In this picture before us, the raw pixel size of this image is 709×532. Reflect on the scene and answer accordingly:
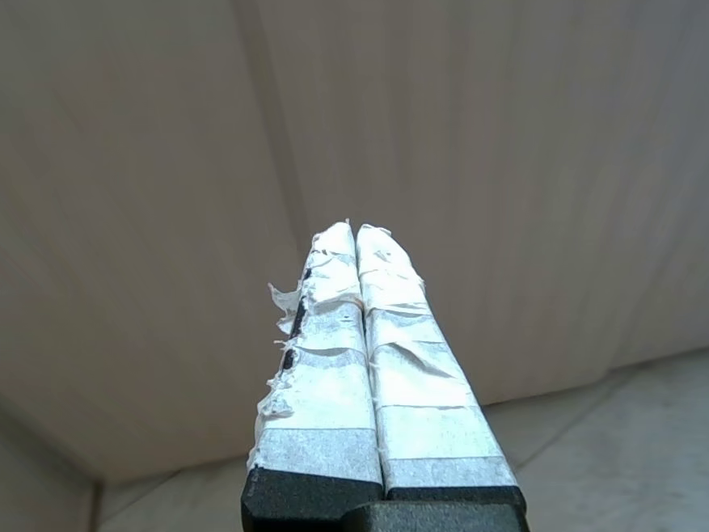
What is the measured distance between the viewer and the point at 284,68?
1.305 feet

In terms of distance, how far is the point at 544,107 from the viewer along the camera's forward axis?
483 millimetres

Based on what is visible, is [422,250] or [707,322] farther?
[707,322]

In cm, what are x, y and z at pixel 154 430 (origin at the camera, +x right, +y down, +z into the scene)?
(-29.6, 24.3, 74.5)

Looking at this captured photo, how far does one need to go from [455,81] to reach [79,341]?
1.574 feet

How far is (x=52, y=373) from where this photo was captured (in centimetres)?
59.9

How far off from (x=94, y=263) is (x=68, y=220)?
57mm

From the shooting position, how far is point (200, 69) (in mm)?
383

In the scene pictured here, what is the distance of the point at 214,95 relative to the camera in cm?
40.1

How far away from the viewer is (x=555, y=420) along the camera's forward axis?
89.8 cm

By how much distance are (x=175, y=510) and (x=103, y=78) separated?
73.4cm

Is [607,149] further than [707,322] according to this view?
No

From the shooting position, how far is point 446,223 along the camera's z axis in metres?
0.563

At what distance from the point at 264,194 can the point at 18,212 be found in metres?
0.216

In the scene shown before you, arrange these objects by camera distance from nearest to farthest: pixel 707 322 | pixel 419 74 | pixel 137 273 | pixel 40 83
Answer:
pixel 40 83, pixel 419 74, pixel 137 273, pixel 707 322

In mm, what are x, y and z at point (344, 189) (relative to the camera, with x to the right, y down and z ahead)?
(-11, -73, 499)

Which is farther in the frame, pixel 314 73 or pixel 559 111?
pixel 559 111

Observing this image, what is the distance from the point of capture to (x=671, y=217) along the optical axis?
640 millimetres

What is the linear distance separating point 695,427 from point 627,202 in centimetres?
48.6

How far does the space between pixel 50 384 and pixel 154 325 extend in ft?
0.567

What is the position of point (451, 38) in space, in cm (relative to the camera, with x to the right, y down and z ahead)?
(7.4, -17.6, 41.5)

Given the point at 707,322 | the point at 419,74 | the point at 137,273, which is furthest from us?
the point at 707,322

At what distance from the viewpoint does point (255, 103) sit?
0.414m
